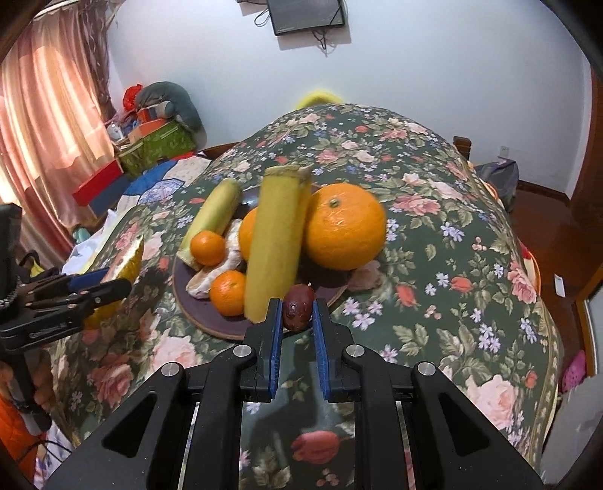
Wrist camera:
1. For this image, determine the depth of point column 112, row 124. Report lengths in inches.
Its depth is about 47.3 in.
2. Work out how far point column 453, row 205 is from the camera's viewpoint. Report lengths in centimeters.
23.4 cm or so.
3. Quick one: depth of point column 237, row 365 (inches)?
2.8 in.
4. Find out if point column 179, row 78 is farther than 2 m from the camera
no
